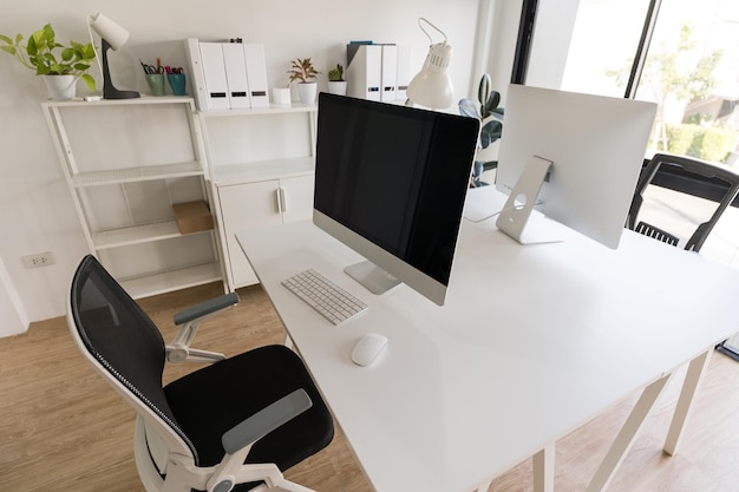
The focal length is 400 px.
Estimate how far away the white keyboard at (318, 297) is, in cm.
120.2
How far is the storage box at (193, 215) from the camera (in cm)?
233.6
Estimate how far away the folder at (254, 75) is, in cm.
218.2
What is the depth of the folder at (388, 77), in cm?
246.5
